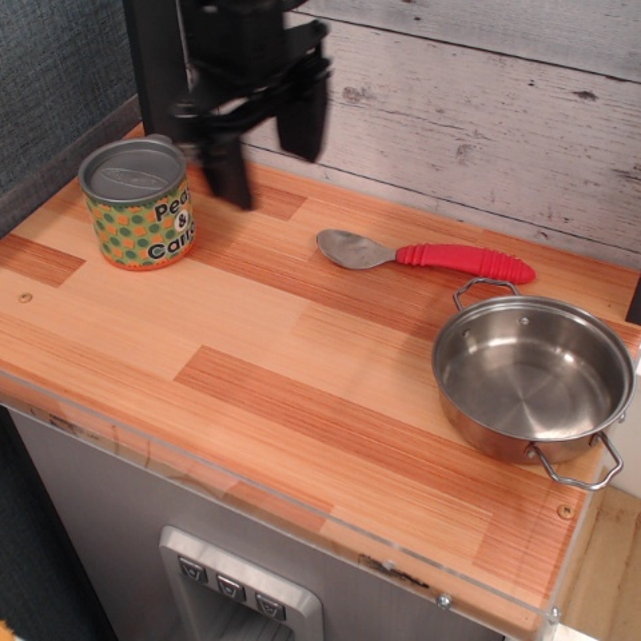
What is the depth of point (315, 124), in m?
0.432
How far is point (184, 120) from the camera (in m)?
0.368
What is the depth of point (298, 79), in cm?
41.8
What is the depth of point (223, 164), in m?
0.389
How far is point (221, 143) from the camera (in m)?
0.380
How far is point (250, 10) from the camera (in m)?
0.358
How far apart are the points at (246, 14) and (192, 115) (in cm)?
5.0
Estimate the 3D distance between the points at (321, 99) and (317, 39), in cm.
3.0
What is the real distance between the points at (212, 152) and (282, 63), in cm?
5.5
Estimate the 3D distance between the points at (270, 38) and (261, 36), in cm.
0.7
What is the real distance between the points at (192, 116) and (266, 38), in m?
0.051
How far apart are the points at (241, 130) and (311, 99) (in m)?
0.046
